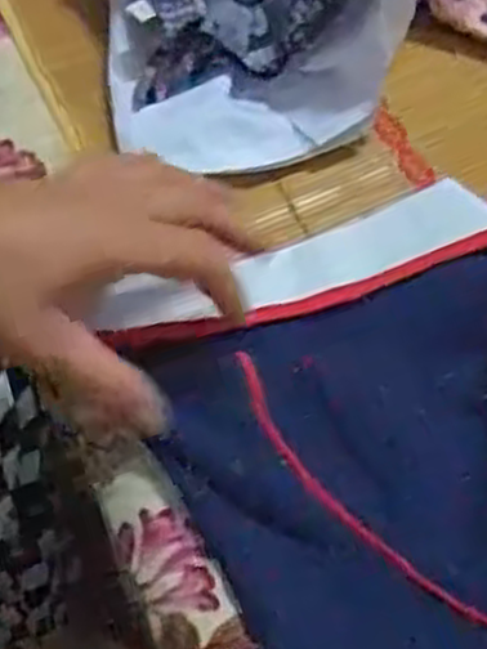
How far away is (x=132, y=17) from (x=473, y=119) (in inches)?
7.69

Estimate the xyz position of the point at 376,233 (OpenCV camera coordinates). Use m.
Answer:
(0.067, -0.046, 0.505)

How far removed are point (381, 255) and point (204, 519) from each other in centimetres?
15.6

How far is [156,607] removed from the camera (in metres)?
0.43

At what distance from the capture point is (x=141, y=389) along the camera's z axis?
0.39 m

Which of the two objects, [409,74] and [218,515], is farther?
[409,74]

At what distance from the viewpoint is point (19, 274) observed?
0.36 m

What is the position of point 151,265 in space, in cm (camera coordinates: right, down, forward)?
(-3.5, -2.3, 38.6)

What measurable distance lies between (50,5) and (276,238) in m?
0.21

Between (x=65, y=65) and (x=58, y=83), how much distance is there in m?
0.01

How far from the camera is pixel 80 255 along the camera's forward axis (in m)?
0.37

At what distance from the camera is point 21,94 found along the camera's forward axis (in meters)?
0.55

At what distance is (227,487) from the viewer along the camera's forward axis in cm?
44.5

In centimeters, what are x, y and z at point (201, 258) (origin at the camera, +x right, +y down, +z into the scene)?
(-1.7, -2.7, 40.2)

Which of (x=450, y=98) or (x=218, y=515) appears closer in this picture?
(x=218, y=515)

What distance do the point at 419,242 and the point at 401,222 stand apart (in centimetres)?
1.6

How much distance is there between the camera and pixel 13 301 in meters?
0.37

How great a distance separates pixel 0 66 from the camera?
0.56m

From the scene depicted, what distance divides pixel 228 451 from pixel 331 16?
9.48 inches

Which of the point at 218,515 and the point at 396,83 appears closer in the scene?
the point at 218,515

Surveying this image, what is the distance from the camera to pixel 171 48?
0.53m
